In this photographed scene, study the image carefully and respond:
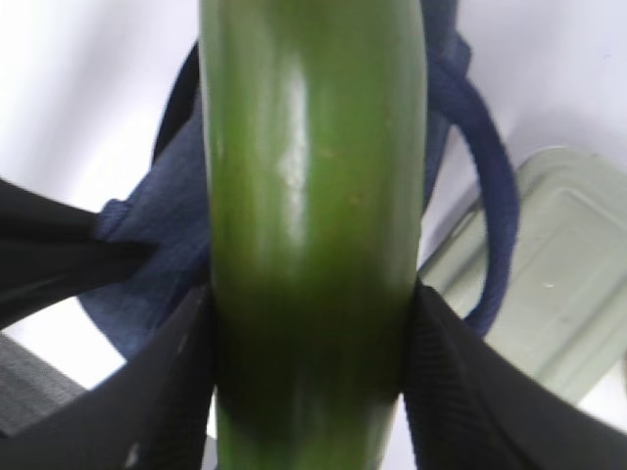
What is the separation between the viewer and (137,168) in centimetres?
39.4

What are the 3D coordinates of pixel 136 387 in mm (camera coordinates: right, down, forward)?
(-28, 26, 75)

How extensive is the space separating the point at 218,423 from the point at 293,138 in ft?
0.244

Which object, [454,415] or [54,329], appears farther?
[54,329]

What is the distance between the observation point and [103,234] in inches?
8.73

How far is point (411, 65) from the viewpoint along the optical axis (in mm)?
87

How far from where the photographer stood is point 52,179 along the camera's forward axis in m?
0.415

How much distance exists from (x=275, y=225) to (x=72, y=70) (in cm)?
39.7

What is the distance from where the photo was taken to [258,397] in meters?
0.102

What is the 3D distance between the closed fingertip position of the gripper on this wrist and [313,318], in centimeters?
2.9

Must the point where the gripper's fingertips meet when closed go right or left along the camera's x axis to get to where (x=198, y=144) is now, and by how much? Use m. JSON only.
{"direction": "left", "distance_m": 0.047}

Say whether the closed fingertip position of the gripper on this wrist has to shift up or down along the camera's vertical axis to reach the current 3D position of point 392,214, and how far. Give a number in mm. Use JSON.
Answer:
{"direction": "up", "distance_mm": 26}

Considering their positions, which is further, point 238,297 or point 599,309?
point 599,309

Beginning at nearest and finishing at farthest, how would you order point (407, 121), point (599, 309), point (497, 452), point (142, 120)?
point (497, 452)
point (407, 121)
point (599, 309)
point (142, 120)

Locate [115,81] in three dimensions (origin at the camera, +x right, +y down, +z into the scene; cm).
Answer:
(-16.5, -11.1, 39.8)

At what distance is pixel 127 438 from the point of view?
6.2cm

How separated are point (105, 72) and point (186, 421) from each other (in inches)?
14.98

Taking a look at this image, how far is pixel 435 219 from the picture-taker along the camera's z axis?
337mm

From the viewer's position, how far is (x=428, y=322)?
9.7cm

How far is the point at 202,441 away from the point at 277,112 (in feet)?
0.229

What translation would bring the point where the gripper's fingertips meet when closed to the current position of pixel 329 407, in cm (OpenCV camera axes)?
(0.4, 1.4, -2.1)

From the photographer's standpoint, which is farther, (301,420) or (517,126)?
(517,126)

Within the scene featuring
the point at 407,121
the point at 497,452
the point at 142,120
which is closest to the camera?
the point at 497,452

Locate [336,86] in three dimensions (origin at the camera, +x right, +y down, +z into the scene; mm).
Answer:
(3, -22, 80)

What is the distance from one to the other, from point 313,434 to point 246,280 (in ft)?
0.121

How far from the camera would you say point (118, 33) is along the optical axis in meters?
0.398

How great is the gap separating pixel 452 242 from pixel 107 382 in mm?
233
